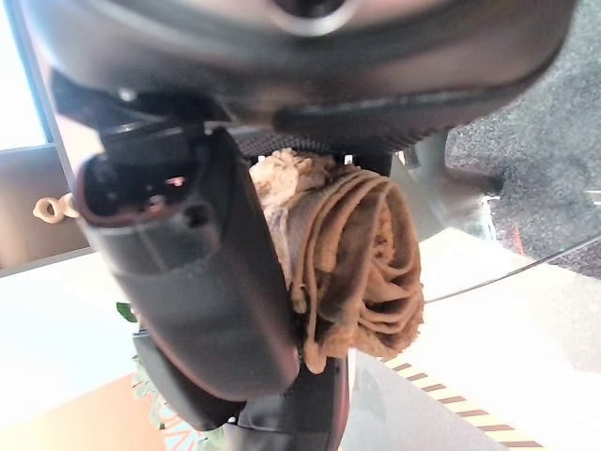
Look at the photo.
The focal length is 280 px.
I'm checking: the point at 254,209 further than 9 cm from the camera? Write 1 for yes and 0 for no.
0
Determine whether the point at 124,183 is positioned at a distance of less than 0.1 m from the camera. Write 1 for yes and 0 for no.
1
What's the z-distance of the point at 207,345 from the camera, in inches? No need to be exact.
Depth: 3 in.
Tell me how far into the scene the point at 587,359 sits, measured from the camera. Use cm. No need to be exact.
Looks like 54 cm.
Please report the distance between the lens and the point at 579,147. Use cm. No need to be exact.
The point at 579,147 sits about 45 cm away.
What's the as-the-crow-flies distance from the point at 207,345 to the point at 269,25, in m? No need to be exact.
0.07 m or so.
